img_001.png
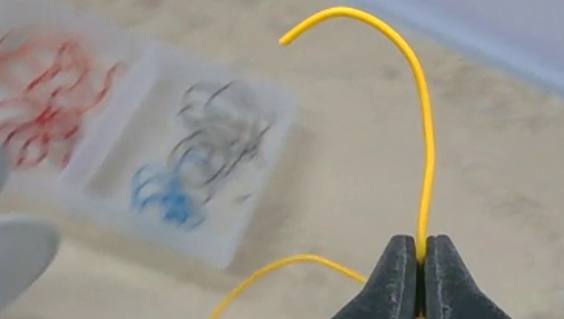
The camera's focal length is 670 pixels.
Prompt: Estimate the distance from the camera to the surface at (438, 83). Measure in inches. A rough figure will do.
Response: around 30 in

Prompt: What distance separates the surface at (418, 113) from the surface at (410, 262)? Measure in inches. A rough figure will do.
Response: around 24 in

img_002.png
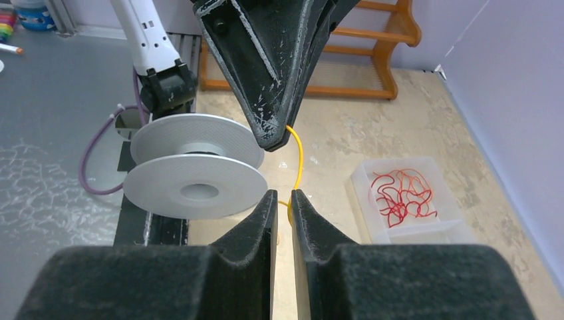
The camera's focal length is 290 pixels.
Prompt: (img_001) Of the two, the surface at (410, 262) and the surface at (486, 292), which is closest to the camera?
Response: the surface at (410, 262)

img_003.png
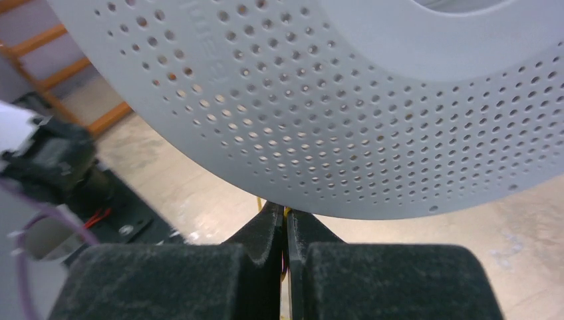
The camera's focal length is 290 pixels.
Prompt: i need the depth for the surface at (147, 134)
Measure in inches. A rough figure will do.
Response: around 20 in

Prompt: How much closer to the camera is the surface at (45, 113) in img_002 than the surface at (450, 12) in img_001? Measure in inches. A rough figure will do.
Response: 9 in

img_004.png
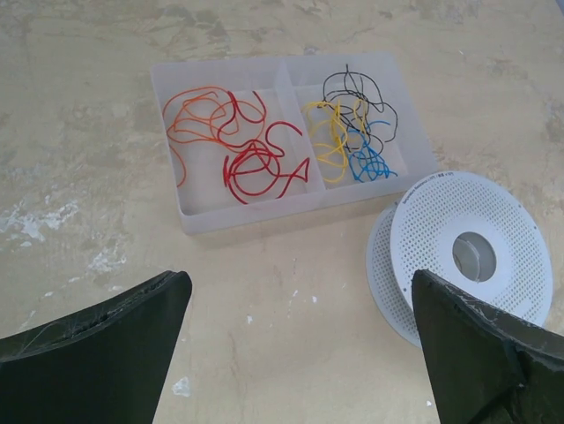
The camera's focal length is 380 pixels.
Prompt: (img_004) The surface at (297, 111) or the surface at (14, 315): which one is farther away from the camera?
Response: the surface at (297, 111)

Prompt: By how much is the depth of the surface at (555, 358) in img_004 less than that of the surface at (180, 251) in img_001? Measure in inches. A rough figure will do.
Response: 21 in

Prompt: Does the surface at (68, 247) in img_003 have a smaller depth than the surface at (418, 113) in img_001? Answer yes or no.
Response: yes

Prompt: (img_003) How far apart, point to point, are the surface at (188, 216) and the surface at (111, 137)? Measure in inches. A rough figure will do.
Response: around 8 in

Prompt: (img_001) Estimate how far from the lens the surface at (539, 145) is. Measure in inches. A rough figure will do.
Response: around 28 in

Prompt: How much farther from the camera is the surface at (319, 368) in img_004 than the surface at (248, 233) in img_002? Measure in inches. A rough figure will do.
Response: 11 in

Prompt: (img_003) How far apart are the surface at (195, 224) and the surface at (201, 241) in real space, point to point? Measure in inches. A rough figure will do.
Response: around 1 in

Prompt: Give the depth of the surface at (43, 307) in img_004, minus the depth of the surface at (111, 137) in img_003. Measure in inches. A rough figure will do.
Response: -6 in

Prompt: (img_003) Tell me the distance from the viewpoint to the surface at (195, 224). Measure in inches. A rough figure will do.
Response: around 16 in

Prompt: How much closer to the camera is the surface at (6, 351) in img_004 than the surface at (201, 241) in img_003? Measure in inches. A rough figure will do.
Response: 13 in

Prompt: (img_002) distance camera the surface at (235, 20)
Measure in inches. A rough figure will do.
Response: around 6 in

